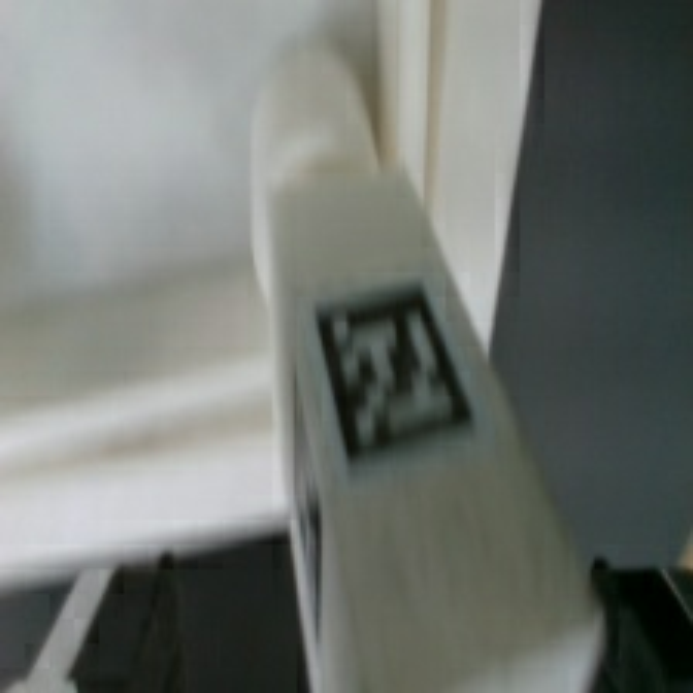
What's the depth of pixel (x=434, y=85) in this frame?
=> Somewhere near 4.3 inches.
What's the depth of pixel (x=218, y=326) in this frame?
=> Somewhere near 5.7 inches.
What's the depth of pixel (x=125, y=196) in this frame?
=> Somewhere near 5.4 inches.
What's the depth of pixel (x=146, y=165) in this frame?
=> Somewhere near 5.3 inches.
